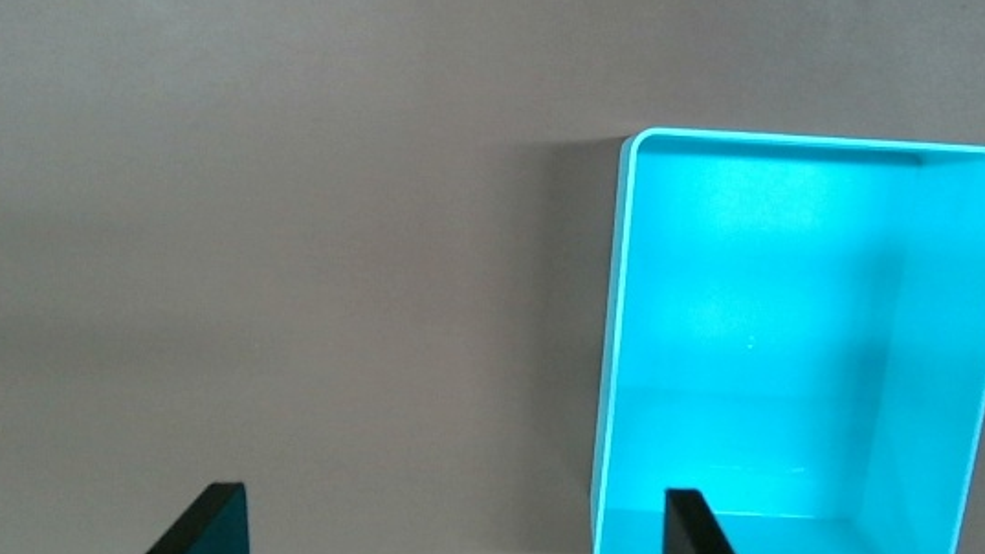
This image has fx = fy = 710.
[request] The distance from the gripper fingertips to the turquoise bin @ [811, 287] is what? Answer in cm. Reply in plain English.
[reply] The Euclidean distance from the gripper fingertips to the turquoise bin is 41.5 centimetres.
